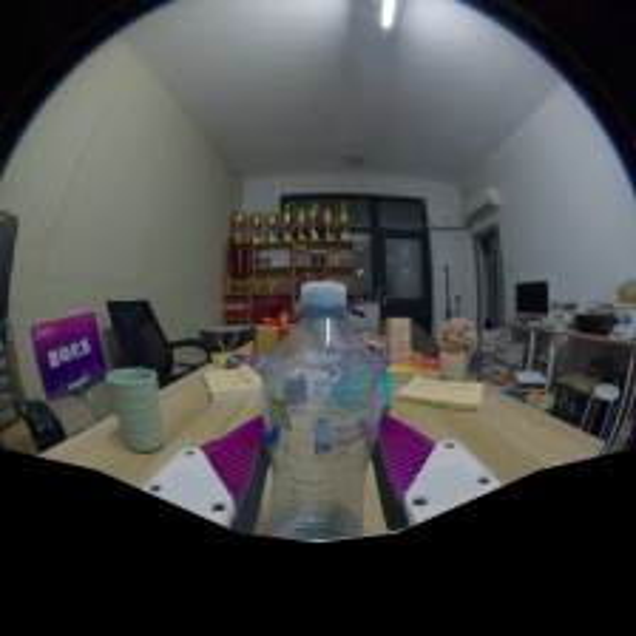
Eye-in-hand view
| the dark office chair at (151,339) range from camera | 1.4 m |
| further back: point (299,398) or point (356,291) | point (356,291) |
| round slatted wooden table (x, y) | not visible |
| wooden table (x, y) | (498,432) |
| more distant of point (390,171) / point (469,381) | point (390,171) |
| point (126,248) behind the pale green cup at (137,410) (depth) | 1.2 m |
